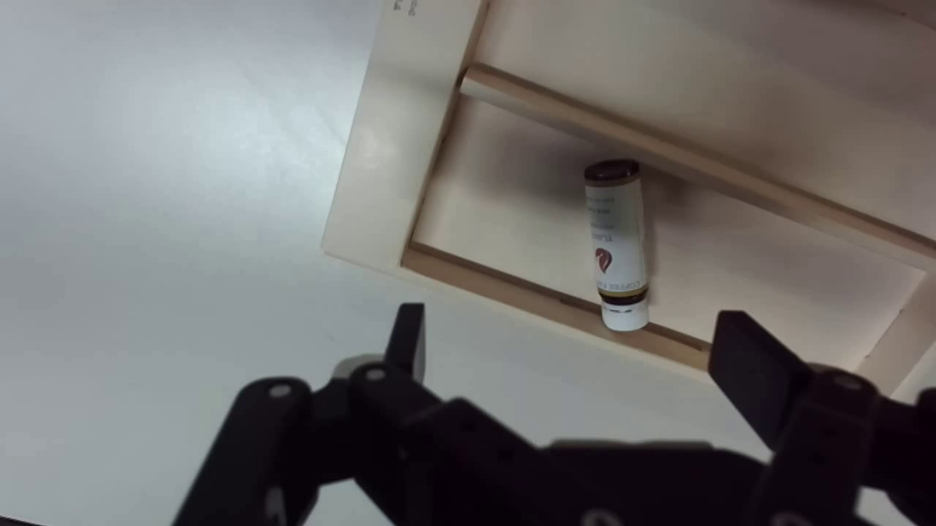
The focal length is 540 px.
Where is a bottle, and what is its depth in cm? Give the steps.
Position in the image: (618, 234)
Edge pixels: (610, 160), (630, 331)
Size in the image = √((630 - 610)² + (331 - 160)²) = 172 px
Physical size ≈ 8.2 cm
Distance from the camera = focal length · physical size / size in the image = 540 · 8.2 / 172 = 25.7 cm
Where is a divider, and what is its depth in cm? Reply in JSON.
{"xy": [658, 148], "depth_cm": 23.2}
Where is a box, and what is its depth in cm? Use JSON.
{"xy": [376, 191], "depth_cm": 23.5}
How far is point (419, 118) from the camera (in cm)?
22.4
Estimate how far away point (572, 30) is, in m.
0.224
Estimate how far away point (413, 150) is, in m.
0.229
